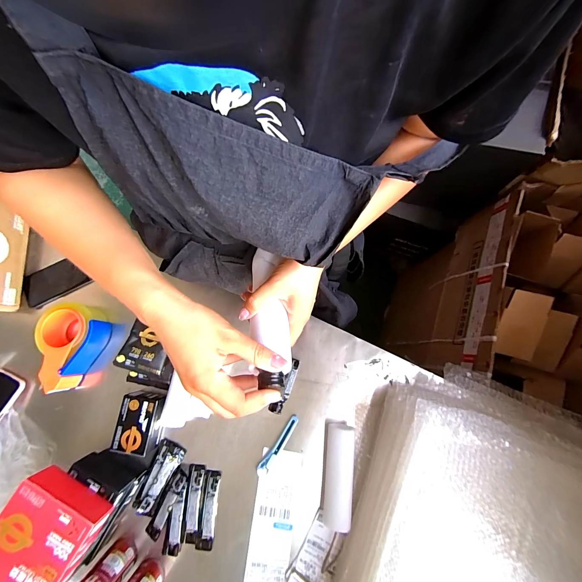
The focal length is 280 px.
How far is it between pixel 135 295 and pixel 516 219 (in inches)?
31.29

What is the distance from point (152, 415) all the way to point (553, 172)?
1.001 metres

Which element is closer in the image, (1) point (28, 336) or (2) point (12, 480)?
(2) point (12, 480)

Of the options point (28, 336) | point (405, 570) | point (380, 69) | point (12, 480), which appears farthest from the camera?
point (28, 336)

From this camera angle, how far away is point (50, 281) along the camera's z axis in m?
0.679

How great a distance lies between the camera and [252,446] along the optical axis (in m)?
0.561

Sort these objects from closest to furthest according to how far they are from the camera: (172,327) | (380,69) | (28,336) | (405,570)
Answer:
(380,69)
(172,327)
(405,570)
(28,336)

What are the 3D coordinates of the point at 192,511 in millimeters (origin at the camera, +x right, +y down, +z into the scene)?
(-188, 421, 537)

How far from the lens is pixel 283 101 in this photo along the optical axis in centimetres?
17.7

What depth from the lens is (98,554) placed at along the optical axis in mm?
519

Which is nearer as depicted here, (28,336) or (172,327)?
(172,327)

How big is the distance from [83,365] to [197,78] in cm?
60.8

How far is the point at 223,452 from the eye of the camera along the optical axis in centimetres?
56.1

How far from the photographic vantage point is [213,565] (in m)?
0.522

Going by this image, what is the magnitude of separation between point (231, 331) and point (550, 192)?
838 mm

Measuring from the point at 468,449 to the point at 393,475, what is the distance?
0.425 ft

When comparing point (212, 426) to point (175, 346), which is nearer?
point (175, 346)

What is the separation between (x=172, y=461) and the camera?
554mm

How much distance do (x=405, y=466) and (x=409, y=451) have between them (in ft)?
0.080

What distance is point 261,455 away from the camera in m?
0.559

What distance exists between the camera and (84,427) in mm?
579

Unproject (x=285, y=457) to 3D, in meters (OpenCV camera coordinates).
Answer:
(-0.010, 0.325, 0.548)

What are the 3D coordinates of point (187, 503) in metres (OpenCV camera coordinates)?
(-0.199, 0.409, 0.539)
